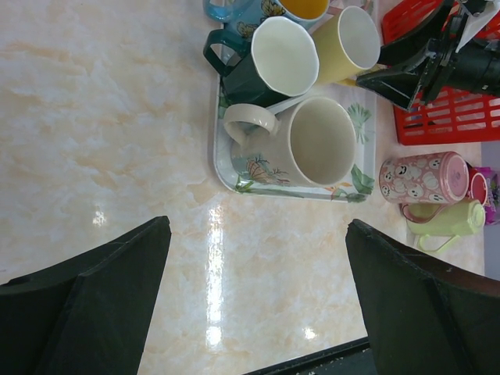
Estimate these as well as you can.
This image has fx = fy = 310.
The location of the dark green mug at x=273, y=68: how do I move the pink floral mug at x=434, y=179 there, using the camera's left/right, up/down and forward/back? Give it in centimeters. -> left: 26.7 centimetres, up: 11.8 centimetres and back: 14.8 centimetres
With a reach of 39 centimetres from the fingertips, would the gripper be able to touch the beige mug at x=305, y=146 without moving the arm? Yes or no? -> yes
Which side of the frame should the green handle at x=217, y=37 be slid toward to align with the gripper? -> right
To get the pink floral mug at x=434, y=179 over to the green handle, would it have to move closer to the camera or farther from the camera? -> closer
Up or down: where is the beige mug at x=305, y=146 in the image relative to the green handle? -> down
